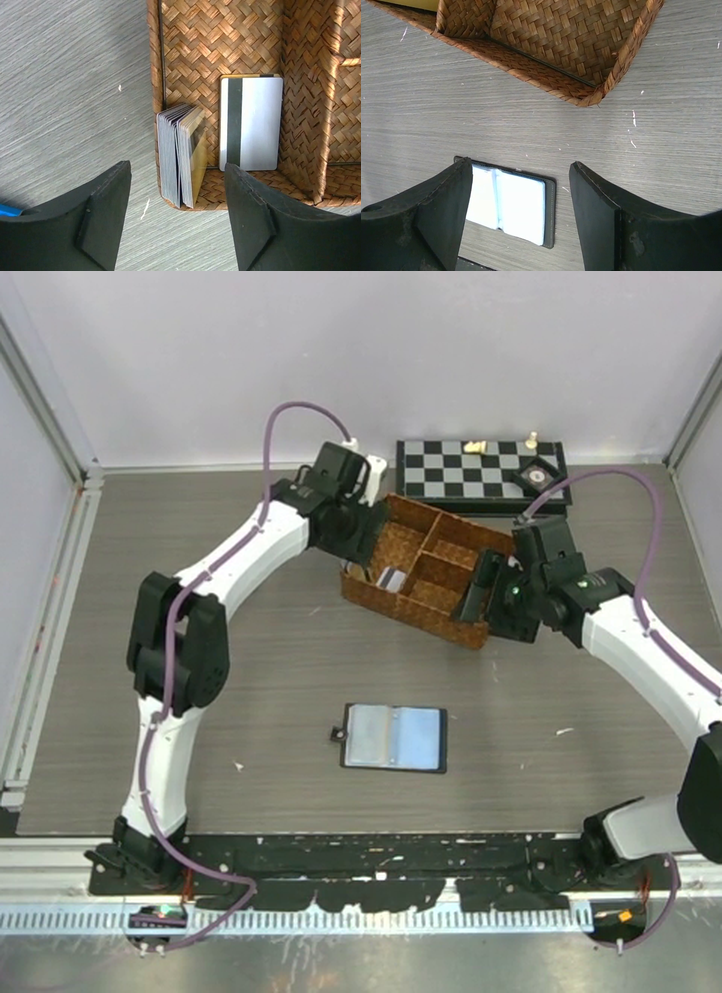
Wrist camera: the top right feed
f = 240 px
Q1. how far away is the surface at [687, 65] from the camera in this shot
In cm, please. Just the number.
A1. 20.9

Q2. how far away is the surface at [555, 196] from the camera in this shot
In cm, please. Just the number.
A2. 30.3

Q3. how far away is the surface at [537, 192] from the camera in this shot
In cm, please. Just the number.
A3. 30.3

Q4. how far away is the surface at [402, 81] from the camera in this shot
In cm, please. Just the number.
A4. 34.9

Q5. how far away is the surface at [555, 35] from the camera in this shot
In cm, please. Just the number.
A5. 24.2

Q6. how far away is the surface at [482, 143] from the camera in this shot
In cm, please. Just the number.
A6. 32.3

